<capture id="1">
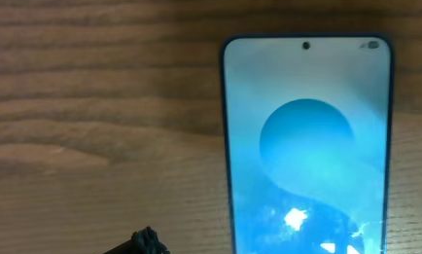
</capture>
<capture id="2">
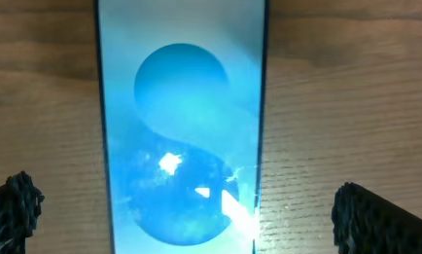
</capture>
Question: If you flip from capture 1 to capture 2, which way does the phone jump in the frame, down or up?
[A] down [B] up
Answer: [B]

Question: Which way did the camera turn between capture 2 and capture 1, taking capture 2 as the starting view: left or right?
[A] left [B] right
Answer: [A]

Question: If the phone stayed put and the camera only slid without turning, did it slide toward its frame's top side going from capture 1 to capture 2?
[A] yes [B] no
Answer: [B]

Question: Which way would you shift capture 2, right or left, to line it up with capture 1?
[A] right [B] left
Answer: [A]

